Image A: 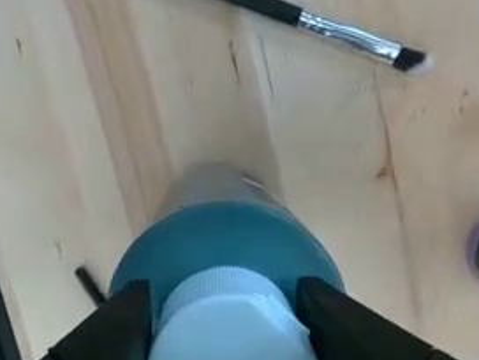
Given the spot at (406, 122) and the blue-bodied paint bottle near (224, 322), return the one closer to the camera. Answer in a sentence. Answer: Looking at the spot at (406, 122) and the blue-bodied paint bottle near (224, 322), what sits nearer the lens is the blue-bodied paint bottle near (224, 322).
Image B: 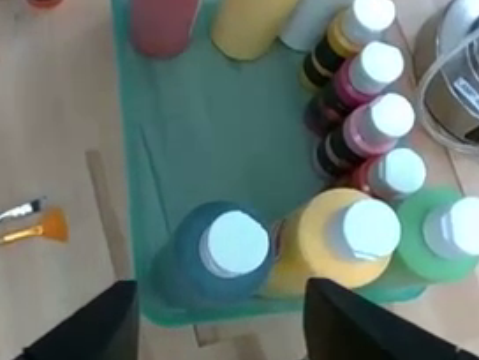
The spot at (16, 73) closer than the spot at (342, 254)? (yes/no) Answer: No.
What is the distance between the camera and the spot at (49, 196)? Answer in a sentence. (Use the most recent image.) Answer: Looking through the camera, the spot at (49, 196) is about 392 millimetres away.
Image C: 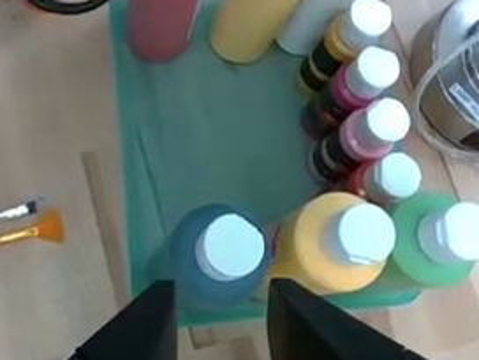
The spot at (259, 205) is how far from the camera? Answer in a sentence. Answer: The camera sees the spot at (259, 205) at a depth of 427 millimetres.
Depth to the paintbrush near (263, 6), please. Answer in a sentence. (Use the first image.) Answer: The z-distance from the camera to the paintbrush near (263, 6) is 234 millimetres.
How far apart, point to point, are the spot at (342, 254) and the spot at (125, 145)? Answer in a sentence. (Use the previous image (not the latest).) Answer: The distance of the spot at (342, 254) from the spot at (125, 145) is about 203 millimetres.
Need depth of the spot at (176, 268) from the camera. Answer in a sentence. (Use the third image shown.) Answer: The spot at (176, 268) has a depth from the camera of 267 millimetres.
